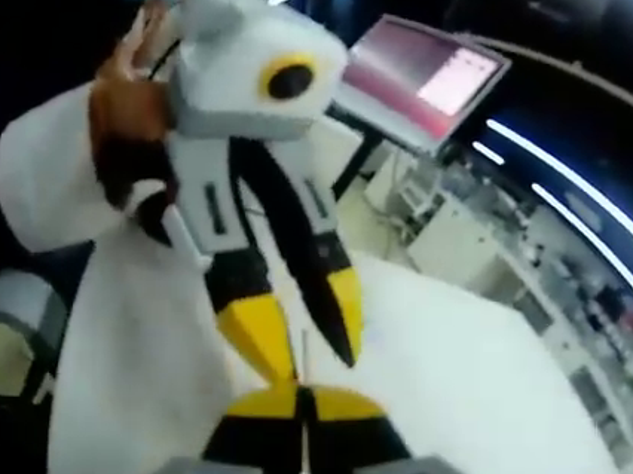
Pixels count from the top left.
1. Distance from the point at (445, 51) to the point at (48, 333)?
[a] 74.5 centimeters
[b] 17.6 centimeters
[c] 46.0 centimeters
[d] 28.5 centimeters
[a]
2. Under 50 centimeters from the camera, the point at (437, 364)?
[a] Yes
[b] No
[a]
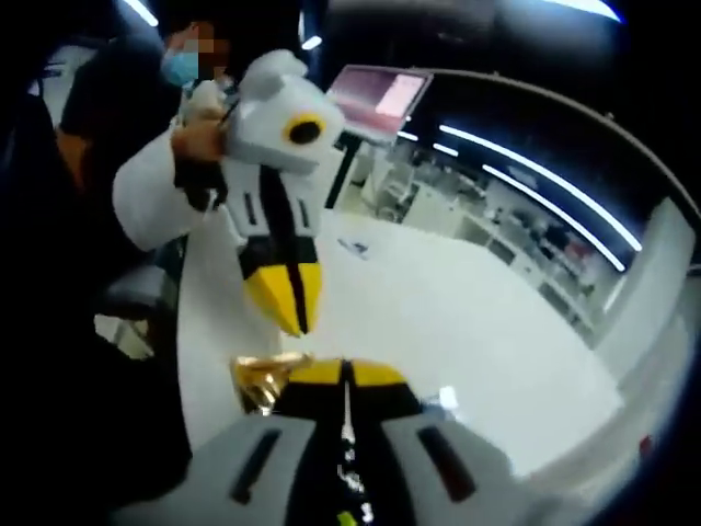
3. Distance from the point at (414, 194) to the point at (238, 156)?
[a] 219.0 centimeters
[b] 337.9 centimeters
[b]
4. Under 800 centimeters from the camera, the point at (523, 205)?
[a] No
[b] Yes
[b]
